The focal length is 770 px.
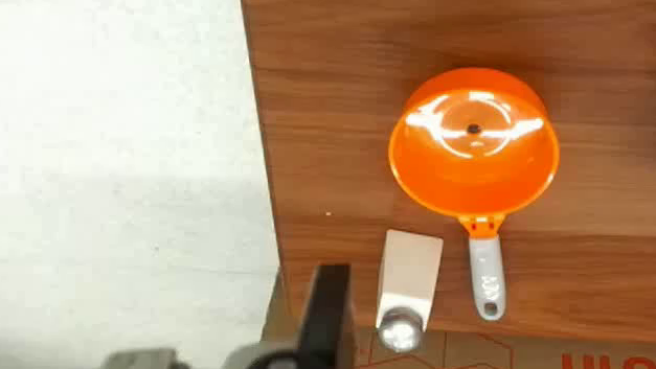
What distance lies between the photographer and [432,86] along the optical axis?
0.399m

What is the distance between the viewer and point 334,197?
47.4cm

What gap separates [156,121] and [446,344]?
0.932 m

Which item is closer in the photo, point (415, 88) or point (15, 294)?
point (415, 88)

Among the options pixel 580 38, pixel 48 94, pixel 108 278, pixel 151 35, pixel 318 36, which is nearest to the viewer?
pixel 580 38

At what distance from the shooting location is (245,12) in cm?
41.8

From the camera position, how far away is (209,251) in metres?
1.517

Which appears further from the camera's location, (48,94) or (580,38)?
(48,94)

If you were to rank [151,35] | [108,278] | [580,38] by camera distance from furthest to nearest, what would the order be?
[108,278], [151,35], [580,38]

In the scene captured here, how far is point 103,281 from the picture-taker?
161.5 centimetres

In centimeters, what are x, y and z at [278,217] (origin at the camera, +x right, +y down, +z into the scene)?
(-3.0, 2.1, 49.1)

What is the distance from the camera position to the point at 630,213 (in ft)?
1.437

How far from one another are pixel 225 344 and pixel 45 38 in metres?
0.713

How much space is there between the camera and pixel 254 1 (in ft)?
1.358

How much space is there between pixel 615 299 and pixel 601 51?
172 millimetres

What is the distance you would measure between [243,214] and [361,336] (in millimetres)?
919

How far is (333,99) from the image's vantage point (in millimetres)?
438

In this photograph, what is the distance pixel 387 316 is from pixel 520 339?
6.03 inches

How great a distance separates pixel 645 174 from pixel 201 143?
1.036m

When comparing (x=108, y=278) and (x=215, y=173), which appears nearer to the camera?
(x=215, y=173)

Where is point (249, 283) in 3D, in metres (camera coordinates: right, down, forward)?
(-0.153, 0.198, 1.550)

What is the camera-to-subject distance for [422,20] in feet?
1.319

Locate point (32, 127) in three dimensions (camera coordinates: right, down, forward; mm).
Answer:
(-510, -99, 1423)
